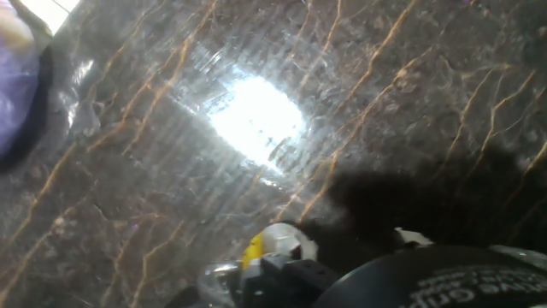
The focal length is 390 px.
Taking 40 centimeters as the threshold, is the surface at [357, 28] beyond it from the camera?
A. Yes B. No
B
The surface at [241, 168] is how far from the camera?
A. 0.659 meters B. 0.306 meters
B
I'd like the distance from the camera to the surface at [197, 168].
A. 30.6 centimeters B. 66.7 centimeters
A
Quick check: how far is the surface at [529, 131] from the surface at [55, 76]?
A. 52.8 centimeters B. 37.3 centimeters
B
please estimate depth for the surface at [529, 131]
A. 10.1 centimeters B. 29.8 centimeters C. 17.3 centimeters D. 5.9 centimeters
B
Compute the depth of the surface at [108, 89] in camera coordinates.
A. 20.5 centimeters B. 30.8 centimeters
B
